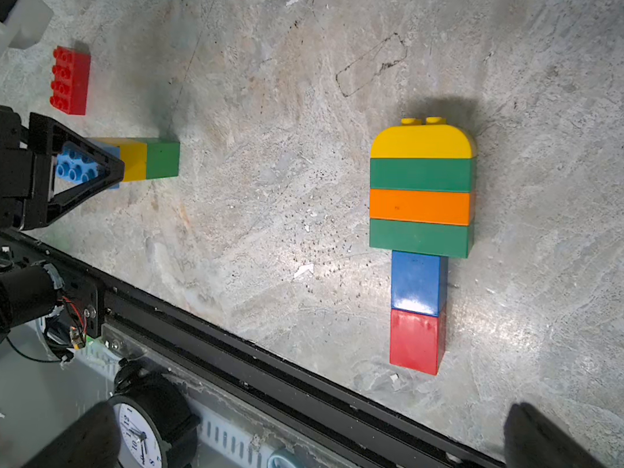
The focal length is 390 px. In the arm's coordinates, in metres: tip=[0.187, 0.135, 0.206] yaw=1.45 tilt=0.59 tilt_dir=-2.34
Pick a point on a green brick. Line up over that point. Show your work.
Green brick: at (421, 238)
Where the gripper would land: (437, 261)
Gap right in the picture ≈ -0.011 m
Gap up in the picture ≈ 0.013 m
Picture right, in the arm's axes = (cos(yaw), sin(yaw)) = (cos(1.45), sin(1.45)) = (0.121, 0.993)
Picture up, in the arm's axes = (-sin(yaw), cos(yaw)) = (-0.993, 0.121)
Move = gap right * picture right + gap up * picture up = -0.011 * (0.121, 0.993) + 0.013 * (-0.993, 0.121) = (-0.014, -0.009) m
New position = tip + move = (0.187, 0.135) + (-0.014, -0.009) = (0.173, 0.126) m
Length of the move = sqrt((-0.014)^2 + (-0.009)^2) = 0.017 m
Lined up already (within 0.02 m)? 0.017 < 0.02, so yes
